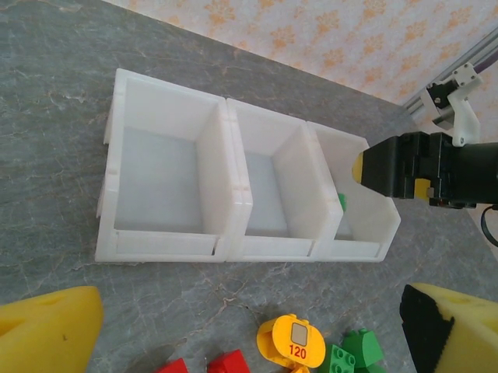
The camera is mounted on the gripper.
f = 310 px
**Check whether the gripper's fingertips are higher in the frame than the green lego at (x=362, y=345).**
Yes

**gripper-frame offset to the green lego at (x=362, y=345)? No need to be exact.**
Right 12 centimeters, down 23 centimeters and forward 16 centimeters

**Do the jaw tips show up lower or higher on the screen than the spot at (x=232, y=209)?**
Lower

